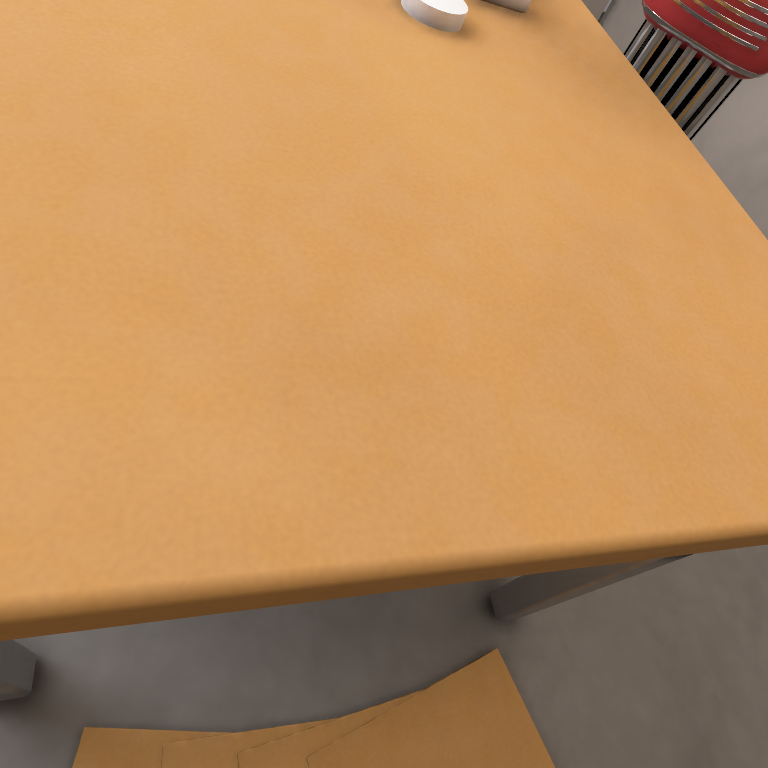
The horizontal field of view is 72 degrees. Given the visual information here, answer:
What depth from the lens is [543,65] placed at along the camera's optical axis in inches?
29.55

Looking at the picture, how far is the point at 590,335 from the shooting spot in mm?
446

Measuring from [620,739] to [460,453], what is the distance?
101.2 centimetres

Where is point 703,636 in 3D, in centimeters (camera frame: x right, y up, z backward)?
(72.6, -57.3, -118.8)

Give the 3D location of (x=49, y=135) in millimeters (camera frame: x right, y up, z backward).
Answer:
(-242, 180, -379)

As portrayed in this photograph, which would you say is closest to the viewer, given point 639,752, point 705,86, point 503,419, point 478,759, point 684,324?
point 503,419

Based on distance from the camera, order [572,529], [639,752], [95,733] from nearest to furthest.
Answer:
1. [572,529]
2. [95,733]
3. [639,752]

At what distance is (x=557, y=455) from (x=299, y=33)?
53.2 cm

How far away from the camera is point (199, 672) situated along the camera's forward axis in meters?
0.859

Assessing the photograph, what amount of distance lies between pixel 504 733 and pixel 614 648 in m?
0.328

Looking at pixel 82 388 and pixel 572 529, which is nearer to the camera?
pixel 82 388

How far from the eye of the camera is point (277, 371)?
0.329m

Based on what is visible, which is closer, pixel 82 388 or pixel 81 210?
pixel 82 388

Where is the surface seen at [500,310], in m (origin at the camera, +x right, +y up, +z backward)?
(0.095, 0.060, -0.427)

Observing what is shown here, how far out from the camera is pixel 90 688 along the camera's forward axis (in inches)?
31.69

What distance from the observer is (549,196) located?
552mm

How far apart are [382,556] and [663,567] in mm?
1233

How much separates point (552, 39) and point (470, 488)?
31.96 inches

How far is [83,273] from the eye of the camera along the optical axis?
32.4 centimetres

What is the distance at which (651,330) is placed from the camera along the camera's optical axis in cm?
47.7

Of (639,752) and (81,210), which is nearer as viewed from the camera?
(81,210)

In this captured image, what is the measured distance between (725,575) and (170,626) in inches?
50.51

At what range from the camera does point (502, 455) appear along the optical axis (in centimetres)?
34.7
